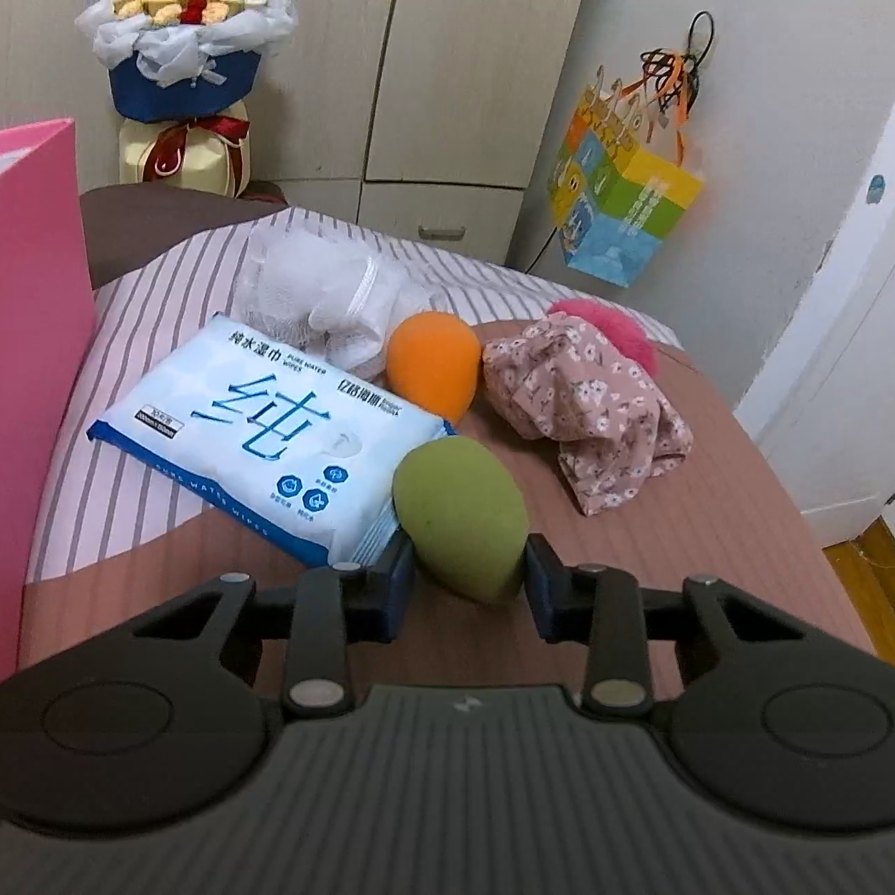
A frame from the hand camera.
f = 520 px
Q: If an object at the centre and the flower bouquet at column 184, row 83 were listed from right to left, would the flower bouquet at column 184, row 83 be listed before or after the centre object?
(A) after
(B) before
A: (A) after
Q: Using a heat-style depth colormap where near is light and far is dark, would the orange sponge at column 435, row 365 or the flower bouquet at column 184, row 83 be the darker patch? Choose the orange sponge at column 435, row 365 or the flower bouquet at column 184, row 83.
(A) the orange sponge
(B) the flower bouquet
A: (B) the flower bouquet
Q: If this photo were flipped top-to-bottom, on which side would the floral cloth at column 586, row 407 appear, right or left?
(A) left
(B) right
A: (B) right
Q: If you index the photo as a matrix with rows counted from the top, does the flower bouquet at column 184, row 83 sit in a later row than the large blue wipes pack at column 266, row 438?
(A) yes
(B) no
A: (B) no
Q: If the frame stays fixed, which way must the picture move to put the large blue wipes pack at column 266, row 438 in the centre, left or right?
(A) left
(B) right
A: (B) right
